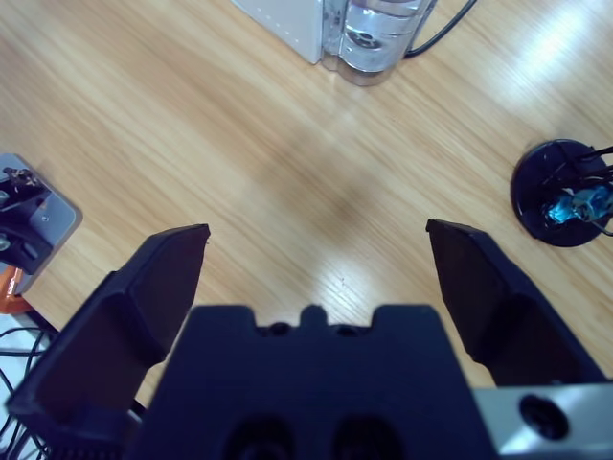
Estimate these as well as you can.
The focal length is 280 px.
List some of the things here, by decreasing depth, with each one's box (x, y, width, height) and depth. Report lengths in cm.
1. round black base: [511, 139, 95, 108], 28.7 cm
2. grey metal plate: [0, 153, 82, 140], 28.2 cm
3. clear plastic cylinder: [323, 0, 113, 84], 23.4 cm
4. blue metallic object: [546, 186, 67, 38], 22.6 cm

